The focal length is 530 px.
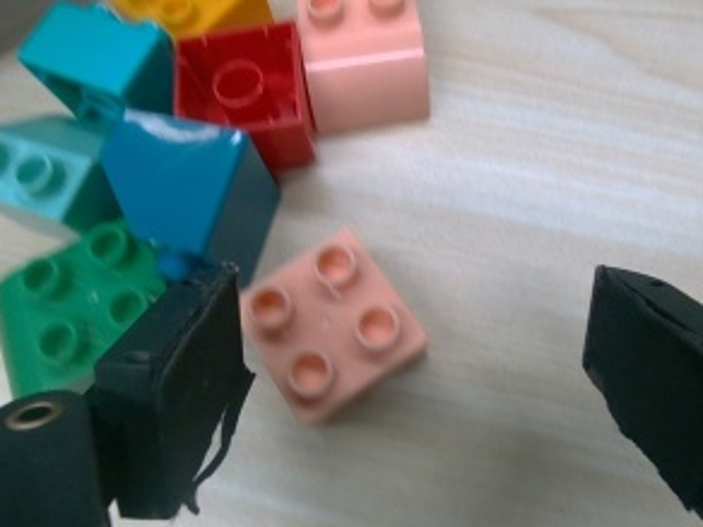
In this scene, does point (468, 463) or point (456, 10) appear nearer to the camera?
point (468, 463)

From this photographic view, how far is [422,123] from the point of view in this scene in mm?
148

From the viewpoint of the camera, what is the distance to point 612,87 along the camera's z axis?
0.145 meters

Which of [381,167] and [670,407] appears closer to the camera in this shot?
[670,407]

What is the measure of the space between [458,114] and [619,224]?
0.053 meters

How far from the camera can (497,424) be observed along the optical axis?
0.121 m

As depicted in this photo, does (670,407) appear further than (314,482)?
No

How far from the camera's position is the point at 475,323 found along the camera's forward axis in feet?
0.422

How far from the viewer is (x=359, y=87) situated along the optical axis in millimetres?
136

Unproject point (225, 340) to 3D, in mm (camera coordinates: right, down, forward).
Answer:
(-21, 13, 86)

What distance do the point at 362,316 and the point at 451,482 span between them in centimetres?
4.4

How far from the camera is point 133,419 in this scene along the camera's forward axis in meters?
0.064

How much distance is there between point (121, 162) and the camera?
4.57 inches

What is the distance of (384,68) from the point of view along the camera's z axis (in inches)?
5.21

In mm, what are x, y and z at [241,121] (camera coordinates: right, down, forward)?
(-28, -37, 136)

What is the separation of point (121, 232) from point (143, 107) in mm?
34

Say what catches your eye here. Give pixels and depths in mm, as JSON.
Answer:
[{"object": "small pink brick", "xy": [333, 323], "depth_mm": 114}, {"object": "blue brick", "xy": [184, 191], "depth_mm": 113}]
